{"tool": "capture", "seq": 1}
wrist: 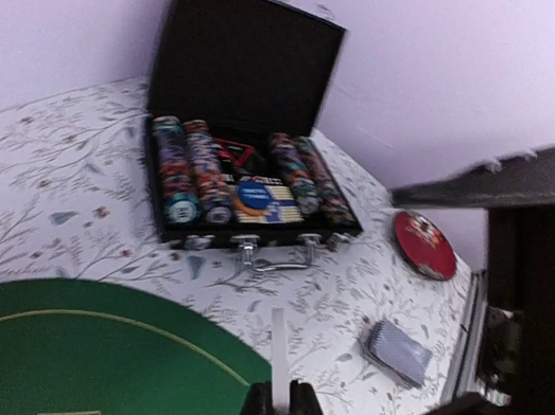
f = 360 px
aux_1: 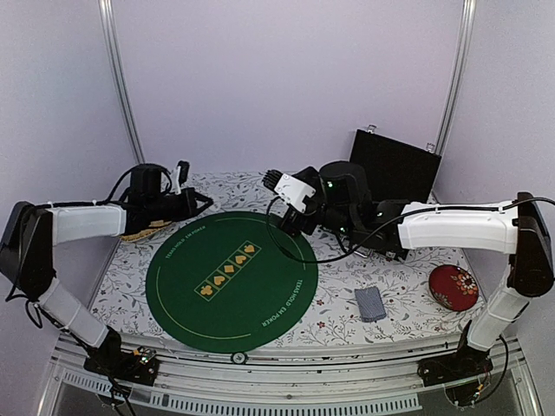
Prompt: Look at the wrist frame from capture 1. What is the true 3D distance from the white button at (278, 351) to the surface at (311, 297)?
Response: 357 millimeters

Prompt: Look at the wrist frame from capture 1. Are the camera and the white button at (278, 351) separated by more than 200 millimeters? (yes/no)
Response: no

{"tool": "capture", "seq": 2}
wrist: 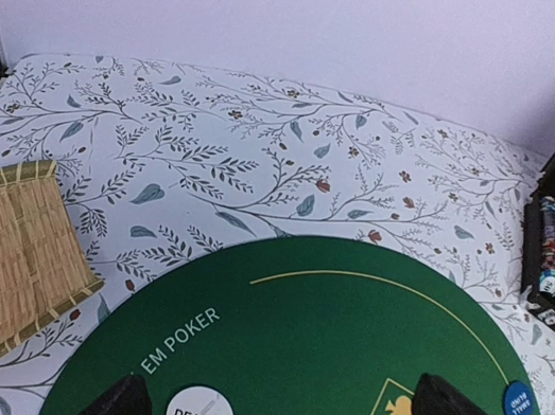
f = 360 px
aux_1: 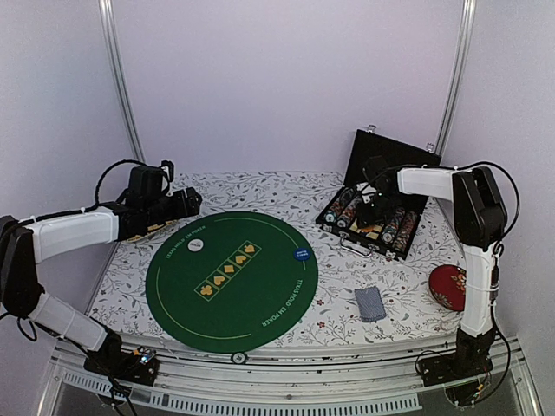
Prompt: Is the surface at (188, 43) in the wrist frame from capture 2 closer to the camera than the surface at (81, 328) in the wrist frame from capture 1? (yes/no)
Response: no

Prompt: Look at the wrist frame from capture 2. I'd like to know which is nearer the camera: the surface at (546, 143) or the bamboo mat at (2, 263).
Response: the bamboo mat at (2, 263)

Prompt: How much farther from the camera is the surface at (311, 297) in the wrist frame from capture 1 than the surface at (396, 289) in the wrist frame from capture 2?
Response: 114 millimeters

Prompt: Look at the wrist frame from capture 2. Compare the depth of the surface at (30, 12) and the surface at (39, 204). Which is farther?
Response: the surface at (30, 12)

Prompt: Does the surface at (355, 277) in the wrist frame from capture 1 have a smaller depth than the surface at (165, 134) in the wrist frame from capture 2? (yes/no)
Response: no

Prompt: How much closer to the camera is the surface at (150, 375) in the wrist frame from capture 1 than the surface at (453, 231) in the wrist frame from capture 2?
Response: 104 millimeters

